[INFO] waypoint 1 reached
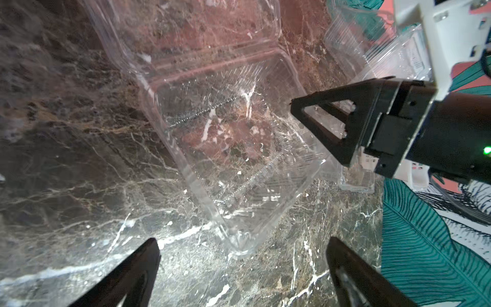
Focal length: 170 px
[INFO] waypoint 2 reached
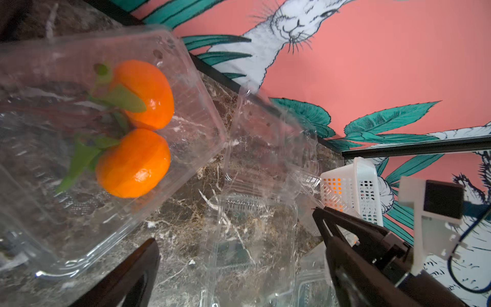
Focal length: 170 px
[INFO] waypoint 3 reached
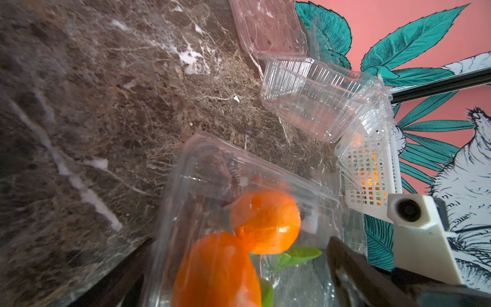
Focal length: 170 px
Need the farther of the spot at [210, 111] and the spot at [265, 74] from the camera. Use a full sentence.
For the spot at [210, 111] versus the spot at [265, 74], the deeper object is the spot at [265, 74].

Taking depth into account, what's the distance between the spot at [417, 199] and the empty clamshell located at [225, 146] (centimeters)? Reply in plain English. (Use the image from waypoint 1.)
Straight-line distance, the spot at [417, 199] to the empty clamshell located at [225, 146]: 73.3 cm.

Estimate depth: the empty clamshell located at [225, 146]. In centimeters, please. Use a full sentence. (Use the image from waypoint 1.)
The distance from the camera to the empty clamshell located at [225, 146] is 20.8 cm.

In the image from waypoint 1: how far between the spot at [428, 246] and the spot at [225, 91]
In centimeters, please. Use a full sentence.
Going straight from the spot at [428, 246] to the spot at [225, 91] covers 77.6 cm.

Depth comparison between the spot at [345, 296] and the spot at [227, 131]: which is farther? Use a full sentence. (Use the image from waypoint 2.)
From the camera's viewpoint, the farther of the spot at [345, 296] and the spot at [227, 131] is the spot at [227, 131].

